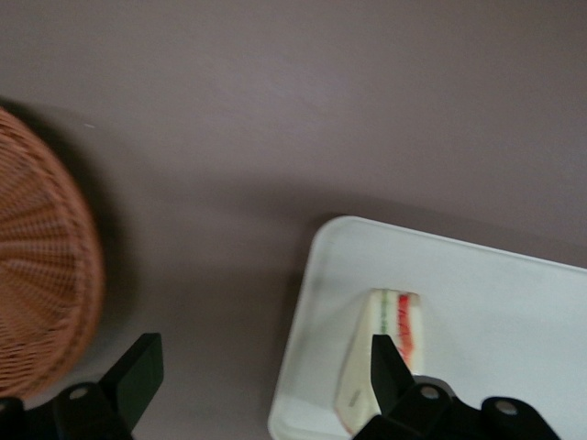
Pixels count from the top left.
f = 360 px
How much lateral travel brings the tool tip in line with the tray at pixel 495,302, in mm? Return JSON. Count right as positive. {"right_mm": 214}
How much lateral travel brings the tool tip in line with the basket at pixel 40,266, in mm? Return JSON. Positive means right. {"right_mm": -226}
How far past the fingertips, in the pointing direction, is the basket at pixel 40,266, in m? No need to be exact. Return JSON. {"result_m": 0.17}
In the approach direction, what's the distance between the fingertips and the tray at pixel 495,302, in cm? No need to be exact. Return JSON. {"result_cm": 18}
